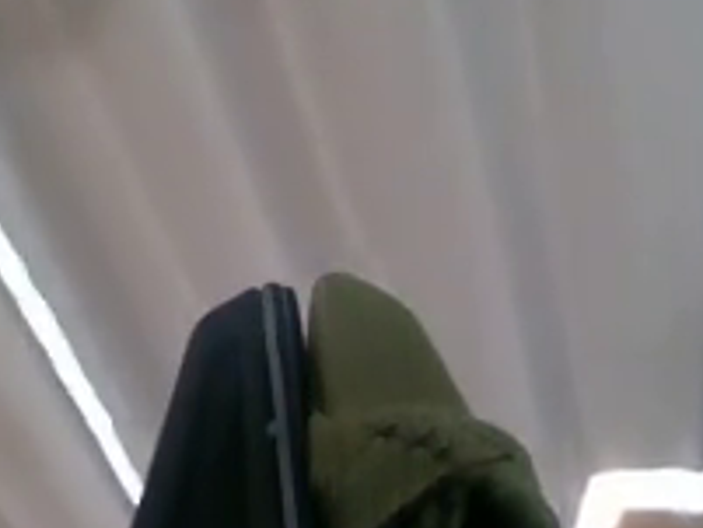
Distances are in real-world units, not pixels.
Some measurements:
Distance, the spot at pixel column 173, row 326 to the spot at pixel column 540, row 96? Tell me briefly. It comes to 36.4 centimetres.
At what distance from the camera does the spot at pixel column 323, row 57 appear? Use a full sentence. The camera is 90.7 centimetres from the spot at pixel column 323, row 57.
Kindly provide the distance between the spot at pixel column 484, row 305 and the spot at pixel column 323, row 57. Tell me briefly. 28.6 centimetres
What distance is there between the spot at pixel column 578, row 312 and the spot at pixel column 487, row 389? Tell me briefly. I'd say 11.7 centimetres.
Order the spot at pixel column 512, row 386 and the spot at pixel column 173, row 326 by distance to the camera: which is closest? Reply in plain English. The spot at pixel column 173, row 326, by the look of it.
camera to the spot at pixel column 484, row 305 distance pls
Use a full sentence. The camera is 106.0 centimetres from the spot at pixel column 484, row 305.
What's the camera's distance to the spot at pixel column 578, row 312? Tell me briefly. Roughly 115.1 centimetres from the viewpoint.
